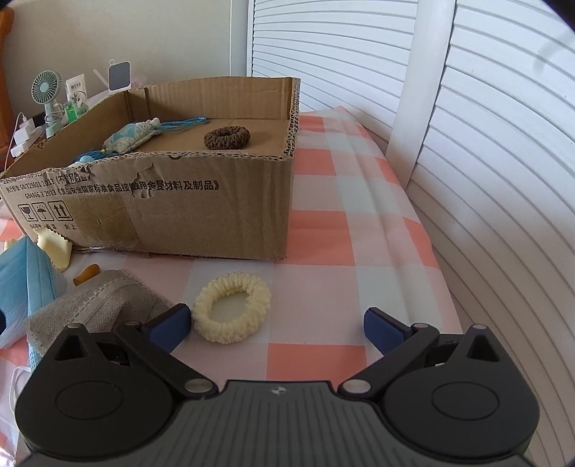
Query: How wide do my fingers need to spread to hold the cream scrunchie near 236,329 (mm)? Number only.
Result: 41
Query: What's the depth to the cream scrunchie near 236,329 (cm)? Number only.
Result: 13.7
